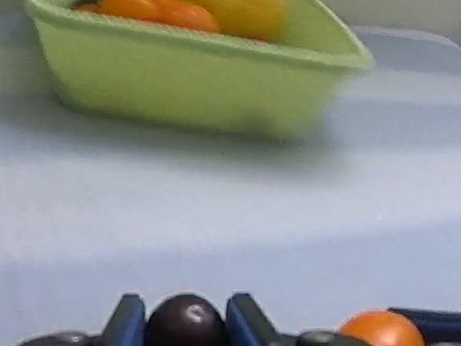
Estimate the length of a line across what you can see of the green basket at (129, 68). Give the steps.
True size ≈ 15.8 cm
Opposite edges: (35, 21), (368, 69)
Size in pixels = √((368 − 35)² + (69 − 21)²) = 336 px
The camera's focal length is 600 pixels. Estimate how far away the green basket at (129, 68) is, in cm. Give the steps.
Depth = focal length × true size ÷ size in pixels = 600 × 15.8 ÷ 336 = 28.2 cm
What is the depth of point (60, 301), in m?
0.189
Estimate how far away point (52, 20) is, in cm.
25.4
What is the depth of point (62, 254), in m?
0.206
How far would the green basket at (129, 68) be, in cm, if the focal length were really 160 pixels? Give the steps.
Depth = focal length × true size ÷ size in pixels = 160 × 15.8 ÷ 336 = 7.5 cm
